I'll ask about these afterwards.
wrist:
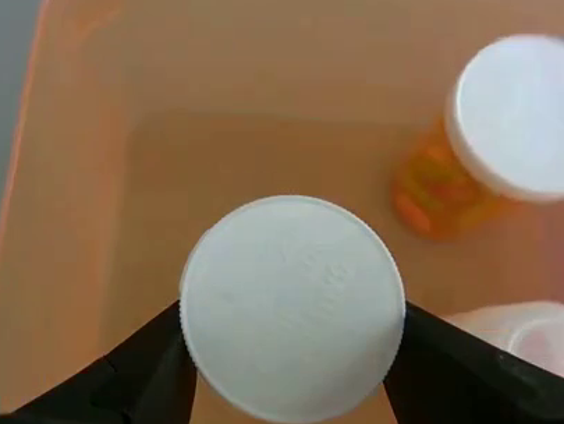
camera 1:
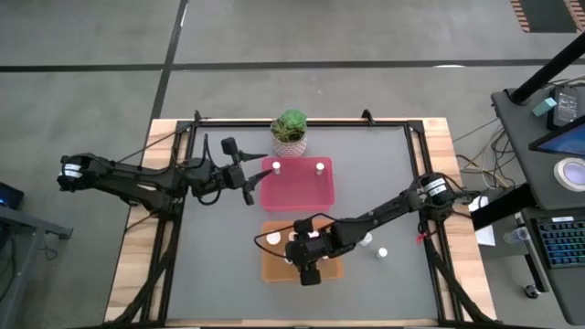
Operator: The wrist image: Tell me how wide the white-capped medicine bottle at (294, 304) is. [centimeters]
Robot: 4.6 centimeters.
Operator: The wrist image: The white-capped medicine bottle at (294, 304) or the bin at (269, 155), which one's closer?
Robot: The white-capped medicine bottle.
